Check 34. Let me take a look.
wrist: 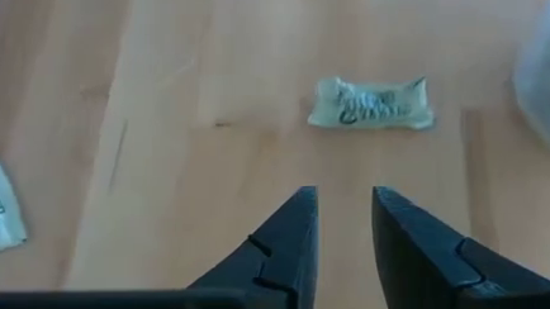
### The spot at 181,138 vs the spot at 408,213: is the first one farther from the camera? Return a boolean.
true

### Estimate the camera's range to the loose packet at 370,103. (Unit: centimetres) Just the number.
19.1

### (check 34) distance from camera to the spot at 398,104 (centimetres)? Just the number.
19.2

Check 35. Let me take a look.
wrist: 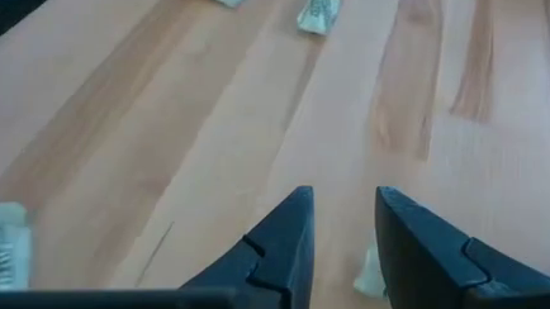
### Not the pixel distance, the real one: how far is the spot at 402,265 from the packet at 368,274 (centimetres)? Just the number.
12.2

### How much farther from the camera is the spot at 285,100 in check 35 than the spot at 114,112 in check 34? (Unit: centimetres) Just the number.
4.8

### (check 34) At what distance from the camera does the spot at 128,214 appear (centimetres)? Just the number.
19.7

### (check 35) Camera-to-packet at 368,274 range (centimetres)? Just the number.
19.6

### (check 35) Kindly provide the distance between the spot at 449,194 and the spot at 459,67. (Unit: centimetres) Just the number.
12.0

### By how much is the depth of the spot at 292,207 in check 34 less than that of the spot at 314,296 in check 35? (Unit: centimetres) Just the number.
10.0

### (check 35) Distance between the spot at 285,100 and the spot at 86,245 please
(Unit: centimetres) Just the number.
13.5

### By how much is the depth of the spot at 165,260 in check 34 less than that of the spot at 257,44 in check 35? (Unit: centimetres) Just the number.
10.1

